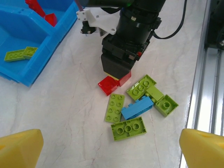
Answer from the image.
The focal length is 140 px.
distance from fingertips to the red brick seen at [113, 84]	220 mm.
